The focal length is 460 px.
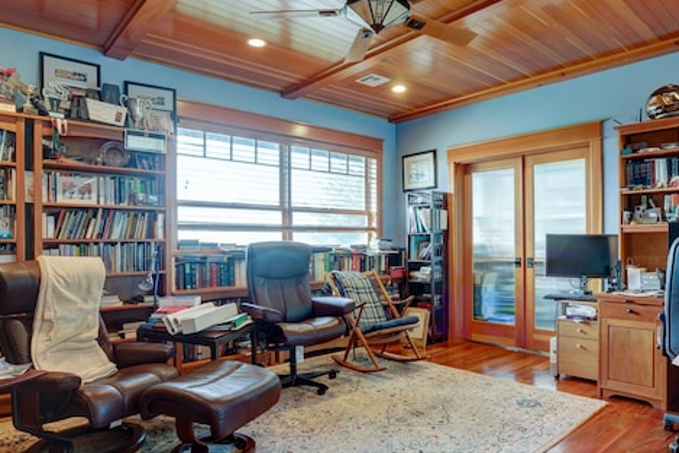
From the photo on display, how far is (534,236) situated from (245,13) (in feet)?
10.8

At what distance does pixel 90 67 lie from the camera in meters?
3.79

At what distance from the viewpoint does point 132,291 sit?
3.84 meters

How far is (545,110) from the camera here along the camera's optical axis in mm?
4348

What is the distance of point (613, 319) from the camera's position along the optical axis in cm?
306

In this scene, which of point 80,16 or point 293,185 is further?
point 293,185

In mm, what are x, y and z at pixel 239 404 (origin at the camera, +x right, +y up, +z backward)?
(-463, -837, -2156)

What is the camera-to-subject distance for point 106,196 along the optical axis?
3652mm

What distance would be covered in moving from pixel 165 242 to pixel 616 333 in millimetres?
3480

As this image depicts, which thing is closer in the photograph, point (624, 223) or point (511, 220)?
point (624, 223)

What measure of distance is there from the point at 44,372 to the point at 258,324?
145cm

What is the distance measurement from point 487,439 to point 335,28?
2.91 metres

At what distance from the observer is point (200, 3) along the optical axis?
315cm

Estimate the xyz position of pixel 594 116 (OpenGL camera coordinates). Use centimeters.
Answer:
(229, 98, -400)

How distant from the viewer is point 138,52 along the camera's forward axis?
3.93 metres

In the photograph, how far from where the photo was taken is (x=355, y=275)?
4.29m

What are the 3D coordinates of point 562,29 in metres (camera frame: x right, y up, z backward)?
(1.64, 1.44, -3.31)

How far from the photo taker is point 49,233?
3417 millimetres

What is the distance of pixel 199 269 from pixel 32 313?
64.0 inches

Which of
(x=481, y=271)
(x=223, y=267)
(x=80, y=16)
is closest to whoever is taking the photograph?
(x=80, y=16)

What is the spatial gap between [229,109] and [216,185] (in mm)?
732

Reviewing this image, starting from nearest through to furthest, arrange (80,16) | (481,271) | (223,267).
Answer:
(80,16), (223,267), (481,271)

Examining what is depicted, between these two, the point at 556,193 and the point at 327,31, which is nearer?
the point at 327,31
